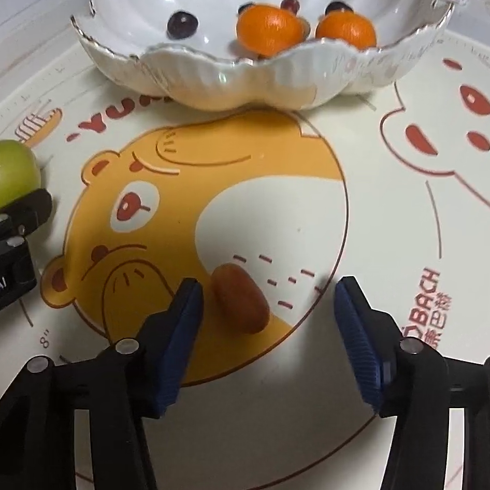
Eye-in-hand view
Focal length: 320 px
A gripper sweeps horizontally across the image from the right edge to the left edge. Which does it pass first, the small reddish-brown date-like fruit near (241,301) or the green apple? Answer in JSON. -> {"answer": "the small reddish-brown date-like fruit"}
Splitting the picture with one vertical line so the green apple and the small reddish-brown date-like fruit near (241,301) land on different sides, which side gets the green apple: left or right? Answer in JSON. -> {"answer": "left"}
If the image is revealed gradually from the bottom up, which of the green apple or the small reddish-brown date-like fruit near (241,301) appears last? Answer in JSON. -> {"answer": "the green apple"}
